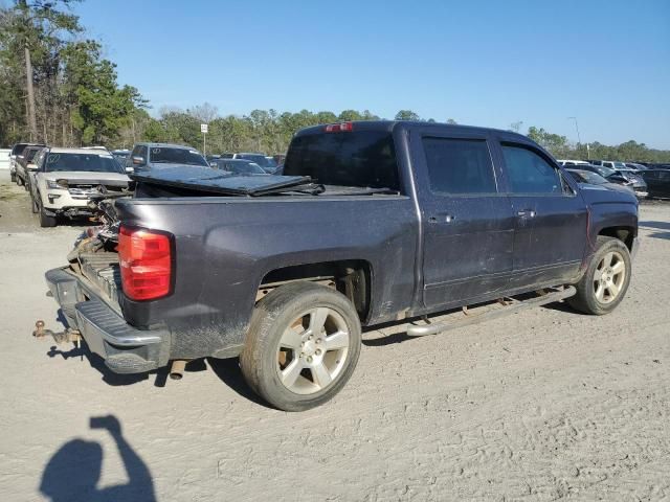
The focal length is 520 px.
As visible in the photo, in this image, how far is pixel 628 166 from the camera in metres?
38.9

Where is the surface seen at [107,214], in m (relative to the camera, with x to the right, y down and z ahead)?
(-1.94, -0.31, 4.45)

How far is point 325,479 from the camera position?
108 inches

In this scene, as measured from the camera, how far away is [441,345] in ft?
15.5

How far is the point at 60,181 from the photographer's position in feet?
20.1

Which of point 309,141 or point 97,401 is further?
point 309,141

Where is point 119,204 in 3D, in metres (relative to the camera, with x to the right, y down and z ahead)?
(-1.18, -0.26, 2.87)

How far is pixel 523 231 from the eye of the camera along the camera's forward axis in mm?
4527

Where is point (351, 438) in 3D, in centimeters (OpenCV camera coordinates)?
(10, 113, 315)

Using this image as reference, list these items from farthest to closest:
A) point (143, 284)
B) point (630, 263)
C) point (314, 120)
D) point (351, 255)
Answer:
point (314, 120)
point (630, 263)
point (351, 255)
point (143, 284)

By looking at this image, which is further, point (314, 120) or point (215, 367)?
point (314, 120)

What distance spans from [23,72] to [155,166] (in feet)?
111

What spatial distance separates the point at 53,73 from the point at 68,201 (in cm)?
3610

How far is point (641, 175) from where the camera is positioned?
27.4 m

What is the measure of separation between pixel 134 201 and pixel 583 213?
13.8ft

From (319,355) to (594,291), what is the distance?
11.6 feet

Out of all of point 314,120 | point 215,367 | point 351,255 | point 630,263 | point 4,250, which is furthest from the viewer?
point 314,120

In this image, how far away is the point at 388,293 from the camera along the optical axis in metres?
3.75

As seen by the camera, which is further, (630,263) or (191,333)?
(630,263)

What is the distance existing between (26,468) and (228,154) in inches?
1136

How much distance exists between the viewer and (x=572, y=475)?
110 inches

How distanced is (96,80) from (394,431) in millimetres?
41744

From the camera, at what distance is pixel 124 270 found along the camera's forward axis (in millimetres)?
2875
